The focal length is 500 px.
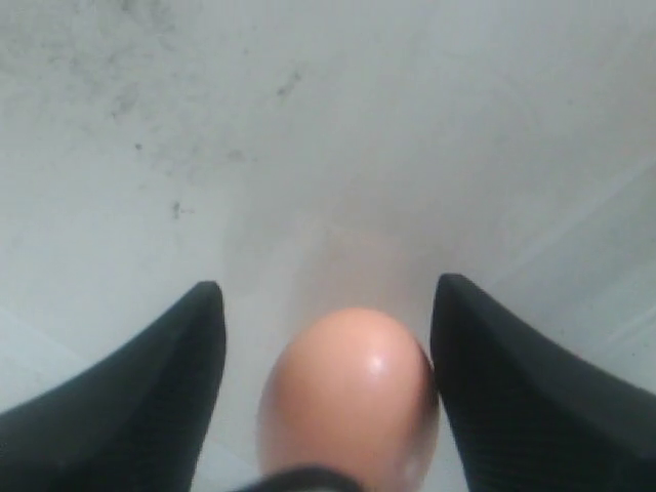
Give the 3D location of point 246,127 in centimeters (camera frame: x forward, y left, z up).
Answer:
(12.1, 1.9, 2.3)

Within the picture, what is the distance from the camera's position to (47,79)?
0.120 meters

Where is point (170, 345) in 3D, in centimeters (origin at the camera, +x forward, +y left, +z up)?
(9.5, 2.9, -2.3)

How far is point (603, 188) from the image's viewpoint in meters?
0.119

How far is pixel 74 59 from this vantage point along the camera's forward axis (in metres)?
0.117

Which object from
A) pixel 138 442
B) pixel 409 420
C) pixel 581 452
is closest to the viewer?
pixel 581 452

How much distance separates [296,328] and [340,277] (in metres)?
0.022

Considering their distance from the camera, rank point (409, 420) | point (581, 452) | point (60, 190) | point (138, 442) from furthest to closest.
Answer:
point (60, 190) > point (409, 420) > point (138, 442) > point (581, 452)

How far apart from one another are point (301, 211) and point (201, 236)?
28 millimetres

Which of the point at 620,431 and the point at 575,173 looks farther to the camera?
the point at 575,173

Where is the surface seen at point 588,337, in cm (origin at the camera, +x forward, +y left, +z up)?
(13.6, -7.0, -3.1)

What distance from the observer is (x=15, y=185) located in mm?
132

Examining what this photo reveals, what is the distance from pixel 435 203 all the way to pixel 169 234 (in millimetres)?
70

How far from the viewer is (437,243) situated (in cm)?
13.0

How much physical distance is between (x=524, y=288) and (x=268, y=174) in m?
0.072

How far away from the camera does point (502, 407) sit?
8.5 centimetres

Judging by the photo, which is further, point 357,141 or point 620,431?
point 357,141

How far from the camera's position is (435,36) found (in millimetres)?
109

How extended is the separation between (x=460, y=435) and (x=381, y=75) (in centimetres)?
7.9

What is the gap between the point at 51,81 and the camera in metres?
0.120

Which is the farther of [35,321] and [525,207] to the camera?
[35,321]

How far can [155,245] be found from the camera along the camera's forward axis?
13.7 centimetres
